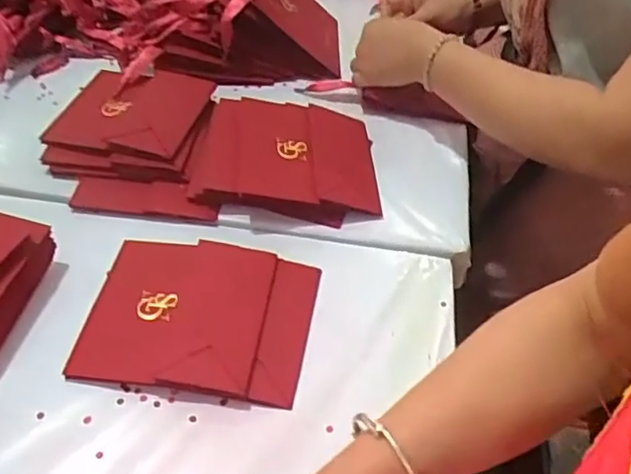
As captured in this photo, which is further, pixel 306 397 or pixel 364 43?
pixel 364 43

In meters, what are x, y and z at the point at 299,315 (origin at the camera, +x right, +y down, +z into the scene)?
(-0.014, 0.067, 0.526)

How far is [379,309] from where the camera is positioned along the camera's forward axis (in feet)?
1.77

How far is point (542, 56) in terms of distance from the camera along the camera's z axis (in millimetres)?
608

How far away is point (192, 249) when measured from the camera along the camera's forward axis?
54.8cm

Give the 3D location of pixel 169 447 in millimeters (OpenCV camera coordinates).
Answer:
(-103, 148, 440)

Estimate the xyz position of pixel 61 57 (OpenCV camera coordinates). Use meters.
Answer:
(-0.303, -0.214, 0.748)

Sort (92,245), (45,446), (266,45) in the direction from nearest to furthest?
(45,446), (92,245), (266,45)

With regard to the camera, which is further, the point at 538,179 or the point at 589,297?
the point at 538,179

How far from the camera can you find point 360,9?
899mm

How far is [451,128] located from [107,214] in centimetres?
38.6

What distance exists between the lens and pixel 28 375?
47.4cm

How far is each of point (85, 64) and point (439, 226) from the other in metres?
0.47

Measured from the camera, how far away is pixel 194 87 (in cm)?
70.5

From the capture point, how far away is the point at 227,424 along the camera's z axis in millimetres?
455

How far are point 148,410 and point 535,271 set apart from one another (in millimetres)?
486

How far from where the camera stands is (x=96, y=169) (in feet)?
2.01

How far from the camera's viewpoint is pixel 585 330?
32.3cm

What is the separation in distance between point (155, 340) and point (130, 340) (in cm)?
2.0

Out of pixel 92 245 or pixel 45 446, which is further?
pixel 92 245

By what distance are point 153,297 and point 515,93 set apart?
363mm

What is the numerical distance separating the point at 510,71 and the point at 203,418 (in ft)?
1.36

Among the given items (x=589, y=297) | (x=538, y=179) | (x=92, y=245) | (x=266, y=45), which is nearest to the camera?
(x=589, y=297)
